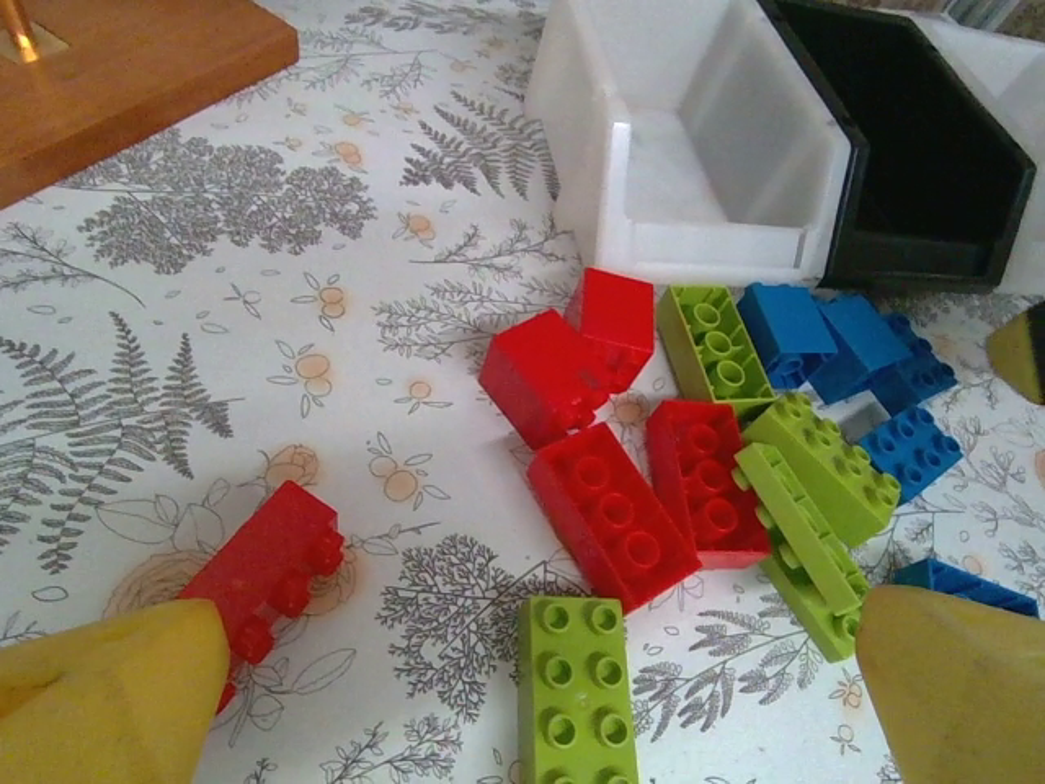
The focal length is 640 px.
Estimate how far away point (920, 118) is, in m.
0.375
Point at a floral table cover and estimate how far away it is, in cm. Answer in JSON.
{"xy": [255, 302], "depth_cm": 26.1}
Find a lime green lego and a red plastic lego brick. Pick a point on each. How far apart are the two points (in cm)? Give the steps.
Lime green lego: pixel (575, 698), depth ~ 19.1 cm
Red plastic lego brick: pixel (629, 551), depth ~ 22.3 cm
Difference in the image plane ~ 4.3 cm
Depth difference = 22.3 - 19.1 = 3.2 cm
Total distance = sqrt(difference in the image plane**2 + depth difference**2) = sqrt(4.3**2 + 3.2**2) = 5.4 cm
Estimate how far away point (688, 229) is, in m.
0.287
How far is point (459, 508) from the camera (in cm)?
23.5
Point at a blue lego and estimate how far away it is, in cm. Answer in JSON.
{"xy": [781, 317], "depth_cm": 28.7}
